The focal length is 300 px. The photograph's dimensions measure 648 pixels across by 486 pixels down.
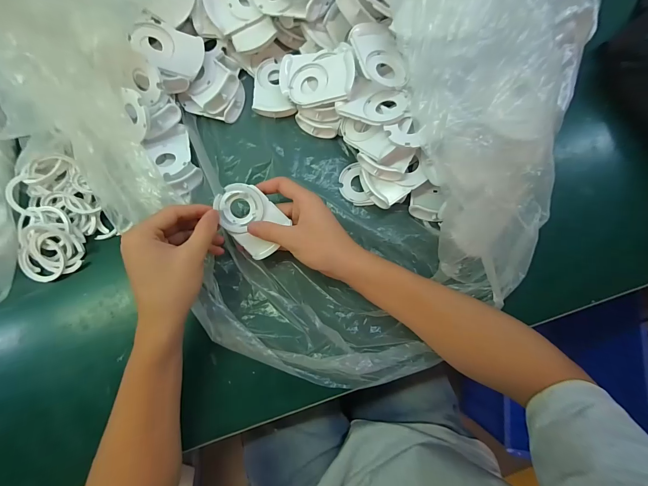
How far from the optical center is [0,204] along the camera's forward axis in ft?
1.146

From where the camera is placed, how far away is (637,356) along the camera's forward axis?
91.1 cm

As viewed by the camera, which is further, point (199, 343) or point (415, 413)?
point (415, 413)

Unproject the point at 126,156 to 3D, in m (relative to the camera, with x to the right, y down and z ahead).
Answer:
(-0.211, -0.093, 0.317)

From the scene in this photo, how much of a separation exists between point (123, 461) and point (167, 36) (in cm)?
45.3

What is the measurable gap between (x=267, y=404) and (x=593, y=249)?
0.438 m

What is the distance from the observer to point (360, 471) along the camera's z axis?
41.7 cm

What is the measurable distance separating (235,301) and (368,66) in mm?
306

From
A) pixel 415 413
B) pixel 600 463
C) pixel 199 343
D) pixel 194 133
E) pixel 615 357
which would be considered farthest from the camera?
pixel 615 357

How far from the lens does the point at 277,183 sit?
1.057 ft

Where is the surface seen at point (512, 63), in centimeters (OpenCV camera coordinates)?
(16.5, -15.8, 26.0)

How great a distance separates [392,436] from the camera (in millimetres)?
440

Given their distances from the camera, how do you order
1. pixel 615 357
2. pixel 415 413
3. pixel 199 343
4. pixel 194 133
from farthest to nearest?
pixel 615 357
pixel 415 413
pixel 194 133
pixel 199 343

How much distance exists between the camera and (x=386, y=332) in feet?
1.076

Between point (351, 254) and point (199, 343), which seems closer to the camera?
point (351, 254)

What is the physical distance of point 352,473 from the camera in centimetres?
42.0

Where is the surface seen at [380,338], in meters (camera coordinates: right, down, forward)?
(0.061, 0.103, 0.322)

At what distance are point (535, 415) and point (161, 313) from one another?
1.126ft

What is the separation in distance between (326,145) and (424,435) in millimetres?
437

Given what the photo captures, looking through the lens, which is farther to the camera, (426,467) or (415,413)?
(415,413)

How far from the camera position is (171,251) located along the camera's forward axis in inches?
10.35

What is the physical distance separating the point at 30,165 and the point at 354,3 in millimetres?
414

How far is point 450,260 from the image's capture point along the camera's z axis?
0.322 m
